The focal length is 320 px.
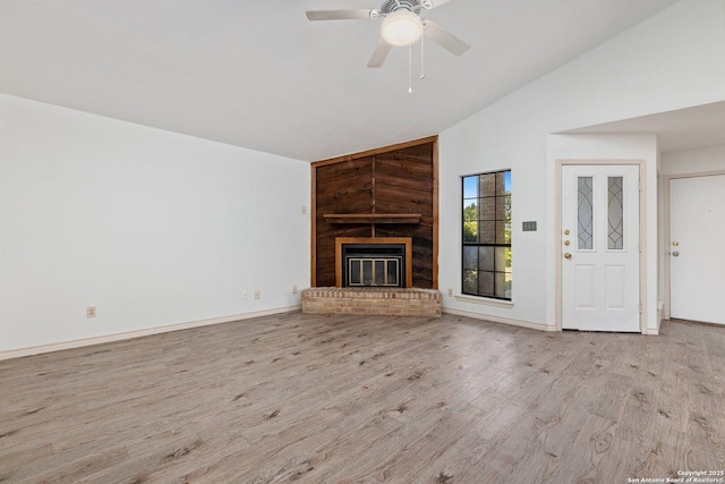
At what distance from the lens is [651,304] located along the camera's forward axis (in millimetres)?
3680

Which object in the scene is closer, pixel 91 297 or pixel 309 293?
pixel 91 297

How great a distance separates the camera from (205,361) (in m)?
2.95

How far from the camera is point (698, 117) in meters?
3.19

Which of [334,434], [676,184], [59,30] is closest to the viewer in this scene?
[334,434]

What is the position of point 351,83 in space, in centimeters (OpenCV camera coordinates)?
(-11, -163, 327)

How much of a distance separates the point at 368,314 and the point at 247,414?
285 cm

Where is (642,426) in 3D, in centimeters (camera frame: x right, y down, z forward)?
(163, 108, 185)

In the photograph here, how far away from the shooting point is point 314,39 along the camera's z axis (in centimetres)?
258

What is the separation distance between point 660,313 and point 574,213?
1892mm

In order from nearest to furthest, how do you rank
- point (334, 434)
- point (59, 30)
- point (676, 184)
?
point (334, 434), point (59, 30), point (676, 184)

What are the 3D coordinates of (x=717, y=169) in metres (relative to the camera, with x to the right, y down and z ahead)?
(4.56, -0.93, 4.09)

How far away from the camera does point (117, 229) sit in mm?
3584

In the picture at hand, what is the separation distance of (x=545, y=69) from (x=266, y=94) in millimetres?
3183

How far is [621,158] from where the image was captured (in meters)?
3.75

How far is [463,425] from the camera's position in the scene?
6.15ft

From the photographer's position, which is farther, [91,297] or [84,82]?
[91,297]

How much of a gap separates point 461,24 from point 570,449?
3.15 meters

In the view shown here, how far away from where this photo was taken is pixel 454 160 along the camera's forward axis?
15.4 ft

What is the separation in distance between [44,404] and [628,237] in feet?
18.5

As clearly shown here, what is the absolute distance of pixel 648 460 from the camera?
1.57m

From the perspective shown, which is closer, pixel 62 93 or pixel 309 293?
pixel 62 93

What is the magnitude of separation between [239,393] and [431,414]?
135 centimetres
